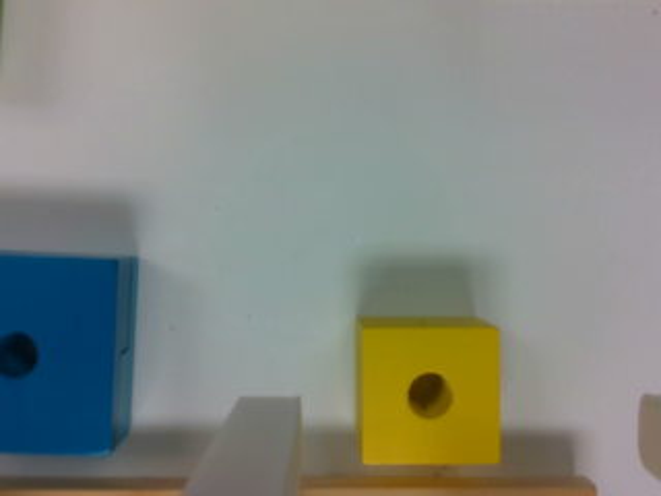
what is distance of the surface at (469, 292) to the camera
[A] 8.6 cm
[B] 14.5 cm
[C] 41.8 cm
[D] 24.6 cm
[D] 24.6 cm
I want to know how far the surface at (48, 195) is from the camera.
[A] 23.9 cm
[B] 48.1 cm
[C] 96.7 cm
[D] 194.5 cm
[A] 23.9 cm
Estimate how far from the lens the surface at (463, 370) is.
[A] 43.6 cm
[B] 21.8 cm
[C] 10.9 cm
[B] 21.8 cm
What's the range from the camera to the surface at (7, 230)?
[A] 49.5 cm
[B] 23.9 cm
[B] 23.9 cm
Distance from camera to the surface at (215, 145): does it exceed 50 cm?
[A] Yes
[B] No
[B] No
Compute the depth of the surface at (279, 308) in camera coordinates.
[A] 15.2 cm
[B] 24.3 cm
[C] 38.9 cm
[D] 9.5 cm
[B] 24.3 cm
